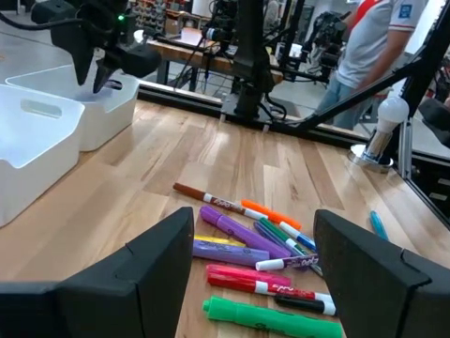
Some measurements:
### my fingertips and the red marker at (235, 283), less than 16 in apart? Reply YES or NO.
YES

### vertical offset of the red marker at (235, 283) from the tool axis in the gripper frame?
down 5.6 in

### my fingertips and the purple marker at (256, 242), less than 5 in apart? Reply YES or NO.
NO

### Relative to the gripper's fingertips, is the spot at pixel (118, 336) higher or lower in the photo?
lower

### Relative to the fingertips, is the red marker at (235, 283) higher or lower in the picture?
lower

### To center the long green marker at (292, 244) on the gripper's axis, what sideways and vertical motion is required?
right 2.4 in, down 5.9 in

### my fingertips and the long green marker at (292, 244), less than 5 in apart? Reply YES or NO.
NO

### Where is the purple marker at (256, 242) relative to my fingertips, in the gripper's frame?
right 0.6 in, down 5.4 in, forward 7.9 in

